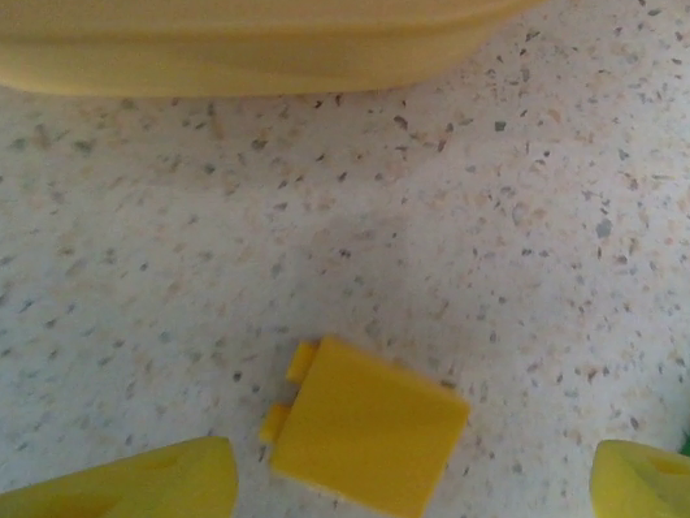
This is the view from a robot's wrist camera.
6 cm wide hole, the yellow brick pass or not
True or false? True.
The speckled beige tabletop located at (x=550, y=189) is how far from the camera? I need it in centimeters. ~13.3 cm.
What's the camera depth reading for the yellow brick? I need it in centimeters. ~11.8 cm.
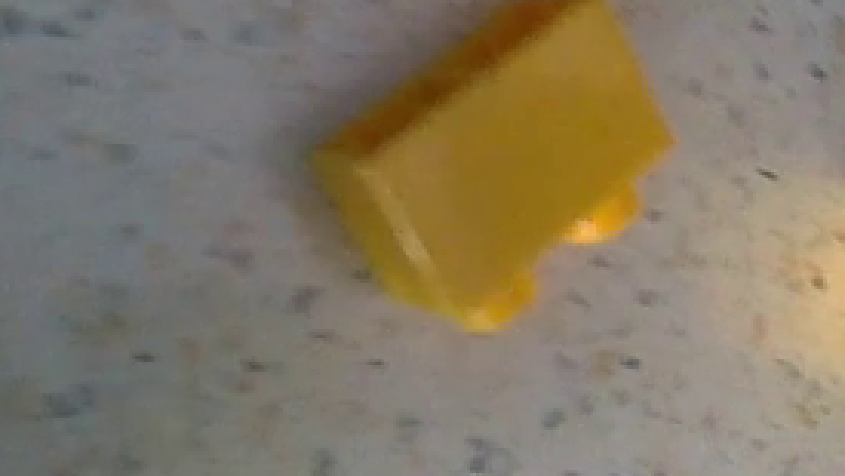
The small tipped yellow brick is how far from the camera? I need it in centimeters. ~11.6 cm.
